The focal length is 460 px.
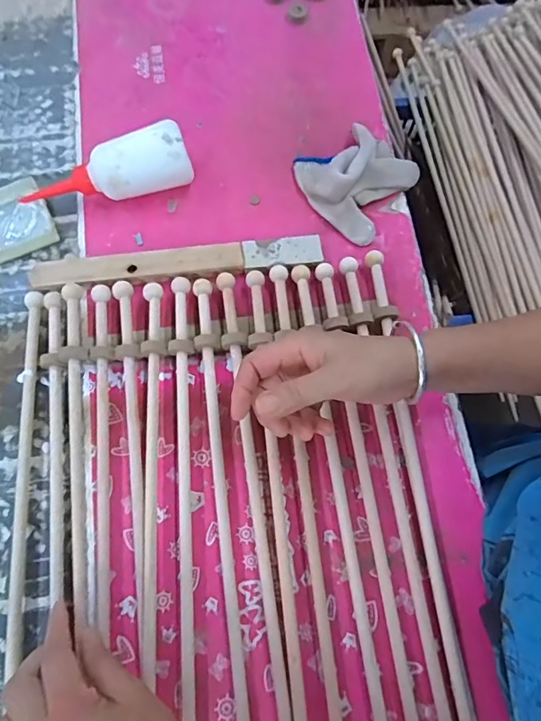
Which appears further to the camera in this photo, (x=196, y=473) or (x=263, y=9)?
(x=263, y=9)

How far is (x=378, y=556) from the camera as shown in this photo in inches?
16.08

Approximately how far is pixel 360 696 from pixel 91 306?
423mm

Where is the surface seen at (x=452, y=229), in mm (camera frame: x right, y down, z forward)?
(307, -222, 784)

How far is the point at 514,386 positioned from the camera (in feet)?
1.25

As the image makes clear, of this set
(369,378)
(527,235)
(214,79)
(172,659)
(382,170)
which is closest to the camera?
(369,378)

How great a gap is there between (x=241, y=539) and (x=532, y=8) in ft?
3.17

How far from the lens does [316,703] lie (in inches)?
14.76

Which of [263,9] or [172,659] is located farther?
[263,9]

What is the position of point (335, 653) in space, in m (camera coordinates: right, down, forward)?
(0.054, 0.244, 0.386)

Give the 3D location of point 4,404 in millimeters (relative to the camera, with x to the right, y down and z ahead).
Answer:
(-255, 43, 445)

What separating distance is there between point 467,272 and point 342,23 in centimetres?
40.3

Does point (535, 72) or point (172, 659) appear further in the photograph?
point (535, 72)

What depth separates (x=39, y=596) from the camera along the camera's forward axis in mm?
393

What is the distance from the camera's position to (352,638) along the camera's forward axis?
1.277 ft

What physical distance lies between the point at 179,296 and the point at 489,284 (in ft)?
1.72

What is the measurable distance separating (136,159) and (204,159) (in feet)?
0.30

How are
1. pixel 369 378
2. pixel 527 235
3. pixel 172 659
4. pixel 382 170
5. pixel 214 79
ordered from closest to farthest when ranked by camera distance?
1. pixel 369 378
2. pixel 172 659
3. pixel 382 170
4. pixel 214 79
5. pixel 527 235

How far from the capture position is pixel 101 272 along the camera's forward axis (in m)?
0.47

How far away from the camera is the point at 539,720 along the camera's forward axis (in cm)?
25.6

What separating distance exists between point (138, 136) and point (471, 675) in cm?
57.1

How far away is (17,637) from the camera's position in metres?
0.39

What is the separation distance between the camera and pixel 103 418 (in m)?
0.44
